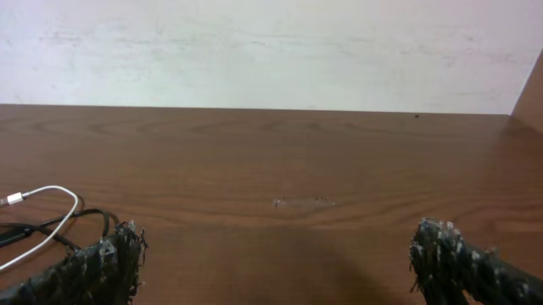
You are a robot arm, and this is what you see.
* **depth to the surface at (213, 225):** 314 millimetres
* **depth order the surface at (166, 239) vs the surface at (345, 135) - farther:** the surface at (345, 135)
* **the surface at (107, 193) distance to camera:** 358 millimetres
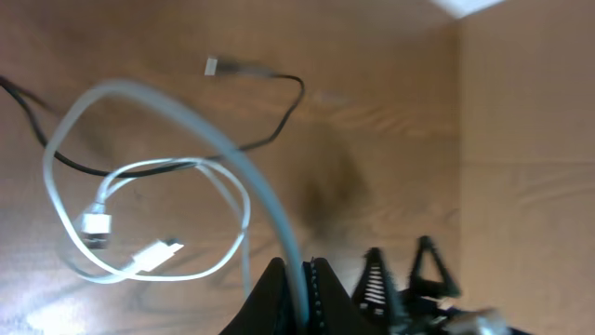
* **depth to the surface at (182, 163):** 362 millimetres
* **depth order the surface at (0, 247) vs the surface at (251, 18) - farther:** the surface at (251, 18)
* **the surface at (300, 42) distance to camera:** 470 millimetres
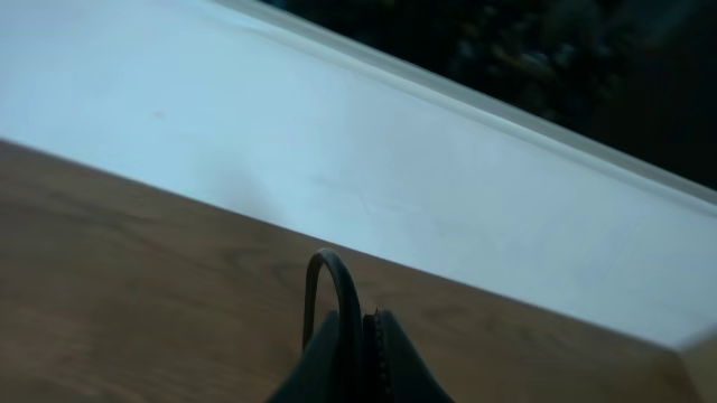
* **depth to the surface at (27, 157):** 638 millimetres
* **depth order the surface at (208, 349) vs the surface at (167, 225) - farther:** the surface at (167, 225)
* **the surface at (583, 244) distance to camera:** 689 millimetres
